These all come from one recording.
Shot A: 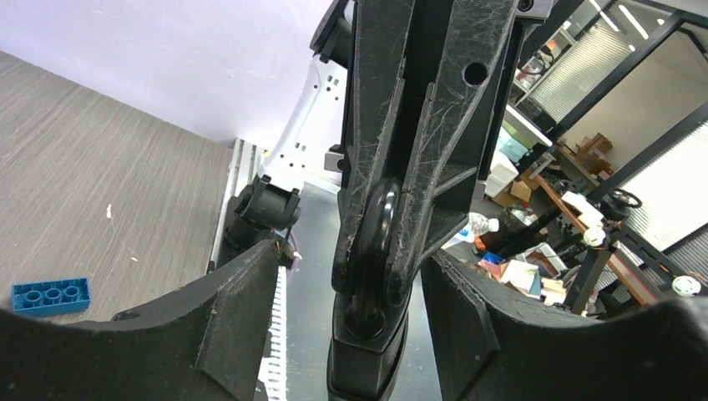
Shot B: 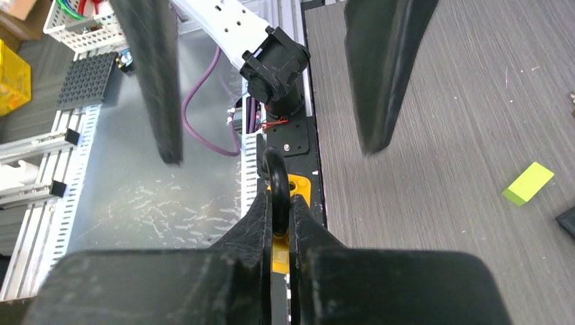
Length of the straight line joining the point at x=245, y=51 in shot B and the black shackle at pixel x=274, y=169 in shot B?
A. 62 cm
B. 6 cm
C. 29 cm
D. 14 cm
C.
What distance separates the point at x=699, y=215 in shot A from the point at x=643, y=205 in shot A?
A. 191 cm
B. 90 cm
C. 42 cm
C.
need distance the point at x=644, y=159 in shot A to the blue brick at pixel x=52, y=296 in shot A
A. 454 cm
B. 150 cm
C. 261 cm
A.
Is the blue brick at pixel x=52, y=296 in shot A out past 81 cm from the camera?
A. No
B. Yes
A.
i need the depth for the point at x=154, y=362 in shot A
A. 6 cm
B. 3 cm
A.
